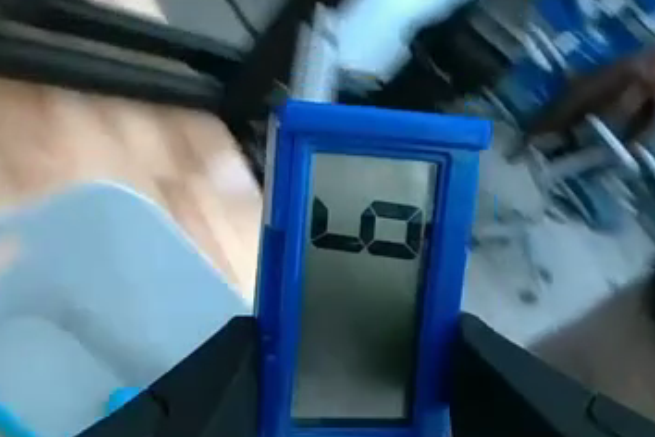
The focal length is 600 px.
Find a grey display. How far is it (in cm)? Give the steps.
Location: (356, 291)
Edges: (352, 418), (375, 158)
Size in pixels = √((375 − 352)² + (418 − 158)²) = 261 px
True size ≈ 4.3 cm
Depth = focal length × true size ÷ size in pixels = 600 × 4.3 ÷ 261 = 9.9 cm
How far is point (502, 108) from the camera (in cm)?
297.6
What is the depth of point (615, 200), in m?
2.781
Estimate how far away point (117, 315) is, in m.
0.244
